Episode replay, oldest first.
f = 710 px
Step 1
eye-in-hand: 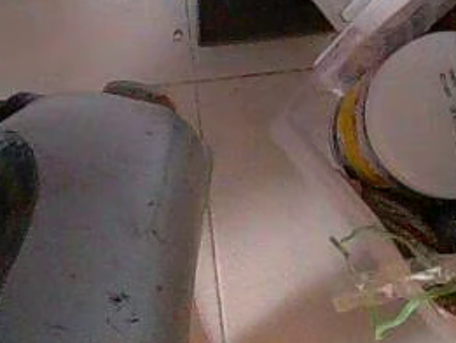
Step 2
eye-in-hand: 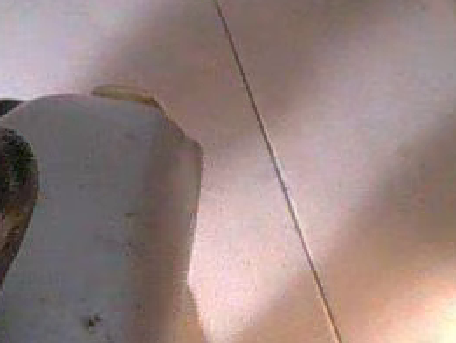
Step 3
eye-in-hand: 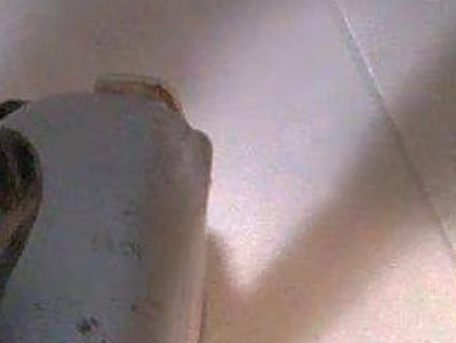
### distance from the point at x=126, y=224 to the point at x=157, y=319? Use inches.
roughly 0.8 inches

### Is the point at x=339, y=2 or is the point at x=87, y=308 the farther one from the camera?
the point at x=339, y=2

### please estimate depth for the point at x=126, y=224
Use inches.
roughly 5.3 inches

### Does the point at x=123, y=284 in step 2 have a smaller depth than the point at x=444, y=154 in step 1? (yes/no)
yes

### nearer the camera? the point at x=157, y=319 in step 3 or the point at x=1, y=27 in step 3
the point at x=157, y=319 in step 3

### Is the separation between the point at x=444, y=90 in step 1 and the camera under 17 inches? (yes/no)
yes

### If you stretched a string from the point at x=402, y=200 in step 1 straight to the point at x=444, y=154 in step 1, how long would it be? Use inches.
roughly 1.3 inches

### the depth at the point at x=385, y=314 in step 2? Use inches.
roughly 23.9 inches

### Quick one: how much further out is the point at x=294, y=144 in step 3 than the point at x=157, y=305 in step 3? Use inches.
roughly 19.4 inches

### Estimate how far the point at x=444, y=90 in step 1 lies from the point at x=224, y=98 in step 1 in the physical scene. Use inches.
roughly 9.4 inches

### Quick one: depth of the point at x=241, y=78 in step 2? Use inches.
roughly 23.9 inches

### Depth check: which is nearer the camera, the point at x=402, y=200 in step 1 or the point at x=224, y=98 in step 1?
the point at x=402, y=200 in step 1

